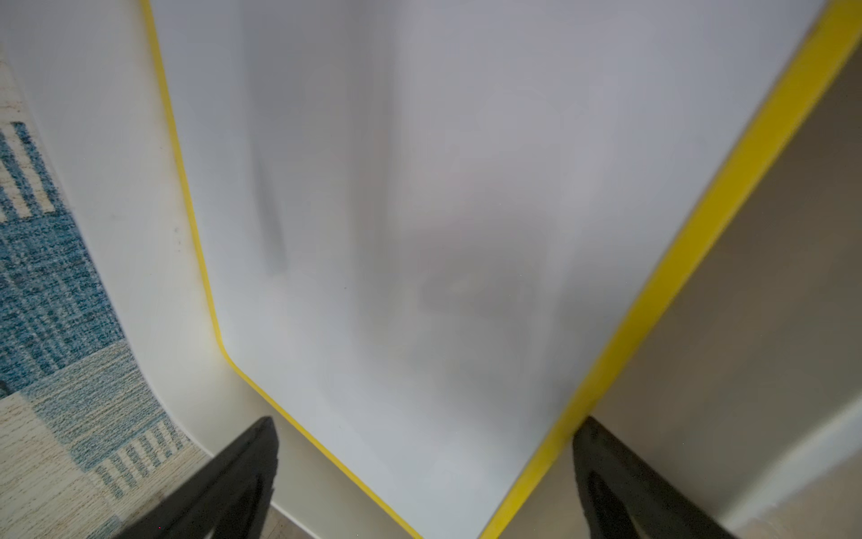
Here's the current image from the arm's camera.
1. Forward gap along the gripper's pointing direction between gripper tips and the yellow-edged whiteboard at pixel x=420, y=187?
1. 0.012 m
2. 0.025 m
2
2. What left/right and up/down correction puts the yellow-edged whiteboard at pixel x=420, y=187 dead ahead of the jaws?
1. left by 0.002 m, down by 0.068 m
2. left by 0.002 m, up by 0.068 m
2
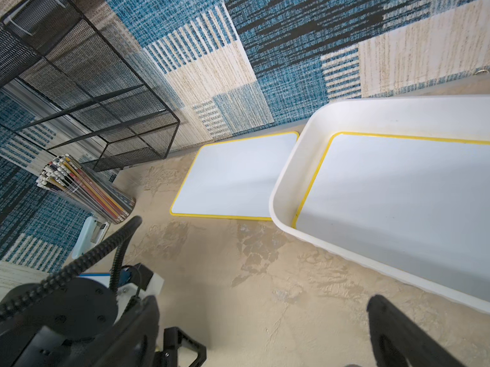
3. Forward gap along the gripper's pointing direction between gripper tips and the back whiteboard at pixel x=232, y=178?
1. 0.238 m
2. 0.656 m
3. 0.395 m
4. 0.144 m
3
